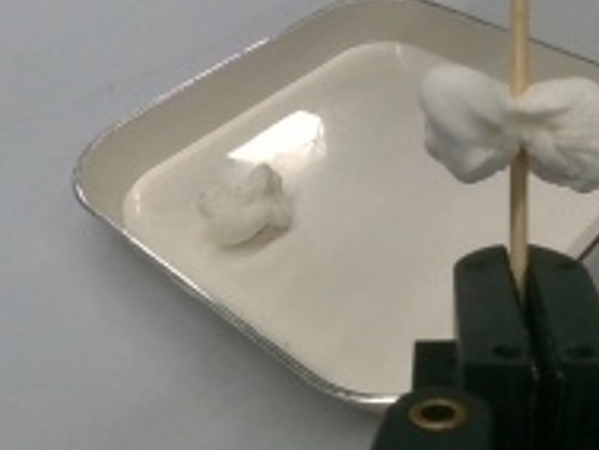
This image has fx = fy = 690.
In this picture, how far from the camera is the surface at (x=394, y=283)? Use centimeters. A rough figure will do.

I'd say 19cm.

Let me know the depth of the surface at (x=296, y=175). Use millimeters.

Maybe 234mm.

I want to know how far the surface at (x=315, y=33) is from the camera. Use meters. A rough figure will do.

0.28m.

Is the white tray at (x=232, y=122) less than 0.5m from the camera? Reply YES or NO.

YES

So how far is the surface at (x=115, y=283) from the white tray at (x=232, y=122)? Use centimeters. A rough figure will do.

8cm or so.

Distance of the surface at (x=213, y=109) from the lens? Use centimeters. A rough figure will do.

Close to 26cm.

